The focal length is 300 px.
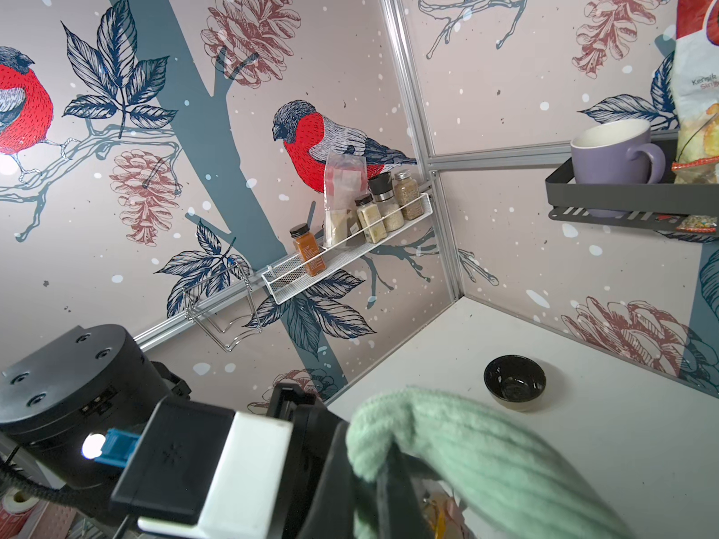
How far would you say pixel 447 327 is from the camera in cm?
89.0

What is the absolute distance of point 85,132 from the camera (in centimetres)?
52.9

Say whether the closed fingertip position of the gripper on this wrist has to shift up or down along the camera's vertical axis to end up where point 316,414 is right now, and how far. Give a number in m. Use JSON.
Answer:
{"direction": "down", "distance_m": 0.029}

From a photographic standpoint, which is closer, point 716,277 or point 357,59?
point 716,277

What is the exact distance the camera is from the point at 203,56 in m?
0.583

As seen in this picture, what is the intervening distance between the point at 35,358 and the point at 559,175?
612 mm

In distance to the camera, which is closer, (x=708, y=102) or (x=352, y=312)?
(x=708, y=102)

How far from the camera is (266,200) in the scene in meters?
0.697

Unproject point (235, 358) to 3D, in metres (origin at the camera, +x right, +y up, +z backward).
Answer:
(-0.303, -0.202, -0.747)

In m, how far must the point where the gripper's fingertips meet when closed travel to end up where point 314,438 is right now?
0.090

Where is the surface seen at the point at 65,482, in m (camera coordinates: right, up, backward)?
(-0.175, -0.118, -0.184)

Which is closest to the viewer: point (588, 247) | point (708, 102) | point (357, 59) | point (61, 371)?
point (61, 371)

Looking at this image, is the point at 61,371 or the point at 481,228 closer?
the point at 61,371

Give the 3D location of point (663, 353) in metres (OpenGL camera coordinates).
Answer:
(0.606, -0.156, -0.593)

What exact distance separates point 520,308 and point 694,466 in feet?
1.456

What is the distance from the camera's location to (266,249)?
72.1cm

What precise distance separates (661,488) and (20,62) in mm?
1148

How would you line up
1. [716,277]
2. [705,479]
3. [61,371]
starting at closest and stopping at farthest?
[61,371] → [705,479] → [716,277]

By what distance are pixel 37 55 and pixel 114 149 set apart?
14.7 cm

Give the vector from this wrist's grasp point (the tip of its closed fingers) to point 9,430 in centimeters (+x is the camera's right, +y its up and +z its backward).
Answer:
(-17.1, -2.3, -5.3)

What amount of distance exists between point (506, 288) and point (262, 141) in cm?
73.9

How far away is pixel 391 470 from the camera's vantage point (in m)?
0.074

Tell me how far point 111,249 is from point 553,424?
0.896m

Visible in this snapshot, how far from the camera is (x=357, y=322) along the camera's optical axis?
895 millimetres

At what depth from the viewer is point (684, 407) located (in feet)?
1.699

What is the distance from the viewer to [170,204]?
61.3cm

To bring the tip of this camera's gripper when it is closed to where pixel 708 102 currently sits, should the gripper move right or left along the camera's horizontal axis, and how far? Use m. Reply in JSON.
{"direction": "right", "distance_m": 0.382}
